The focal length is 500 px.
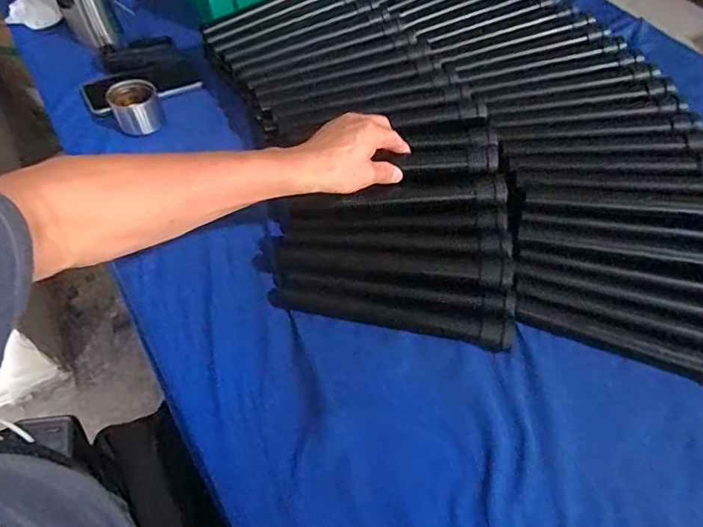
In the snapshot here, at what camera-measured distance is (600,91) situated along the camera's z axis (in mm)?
656

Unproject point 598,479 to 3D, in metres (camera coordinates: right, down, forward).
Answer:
(0.223, 0.195, 0.425)

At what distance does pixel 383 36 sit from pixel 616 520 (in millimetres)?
658

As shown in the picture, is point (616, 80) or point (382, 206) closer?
point (382, 206)

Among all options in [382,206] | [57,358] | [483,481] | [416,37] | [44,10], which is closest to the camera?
[483,481]

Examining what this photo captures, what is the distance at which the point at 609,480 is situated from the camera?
0.424m

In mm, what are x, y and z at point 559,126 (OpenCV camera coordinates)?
(266, -174, 629)

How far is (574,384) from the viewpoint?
18.78 inches

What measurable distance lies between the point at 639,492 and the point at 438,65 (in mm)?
563

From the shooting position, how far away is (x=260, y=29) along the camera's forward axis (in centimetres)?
77.2

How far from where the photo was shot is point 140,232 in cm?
42.2

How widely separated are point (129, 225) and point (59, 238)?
0.164 feet

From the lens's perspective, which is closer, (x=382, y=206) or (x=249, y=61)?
(x=382, y=206)

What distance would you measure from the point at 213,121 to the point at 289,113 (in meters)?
0.171

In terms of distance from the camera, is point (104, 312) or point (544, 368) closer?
point (544, 368)

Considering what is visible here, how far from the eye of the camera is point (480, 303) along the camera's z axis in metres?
0.512

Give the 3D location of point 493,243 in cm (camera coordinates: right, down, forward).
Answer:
(15.3, -2.1, 52.5)

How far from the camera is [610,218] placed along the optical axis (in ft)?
1.812

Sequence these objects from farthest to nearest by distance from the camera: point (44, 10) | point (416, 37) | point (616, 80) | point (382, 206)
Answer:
point (44, 10) → point (416, 37) → point (616, 80) → point (382, 206)

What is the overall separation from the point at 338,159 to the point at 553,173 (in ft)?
0.875

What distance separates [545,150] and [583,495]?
39.7cm

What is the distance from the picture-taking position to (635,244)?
0.541 meters

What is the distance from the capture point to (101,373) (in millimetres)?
1248
